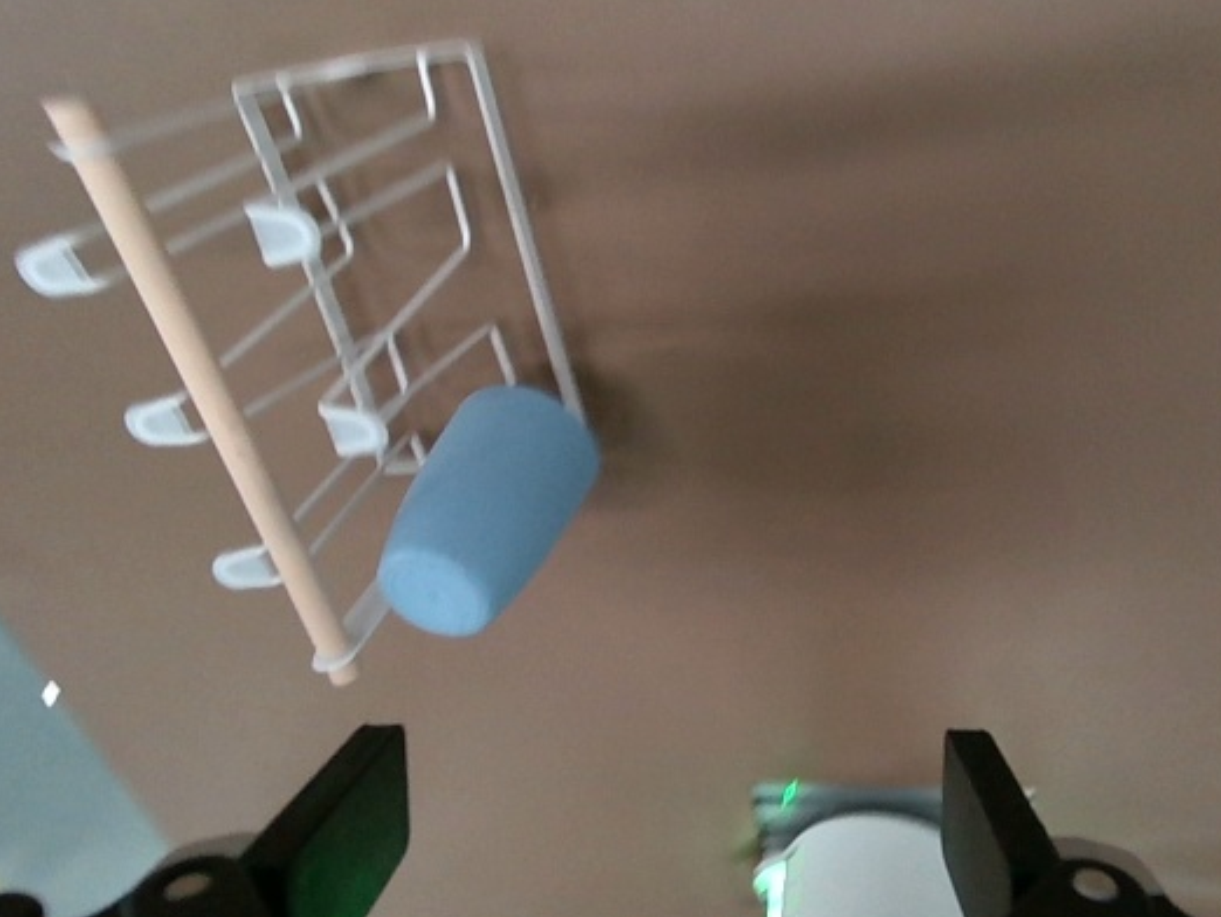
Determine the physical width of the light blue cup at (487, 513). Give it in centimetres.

My estimate is 7.0 centimetres.

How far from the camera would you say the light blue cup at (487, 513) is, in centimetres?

Its depth is about 39.1 centimetres.

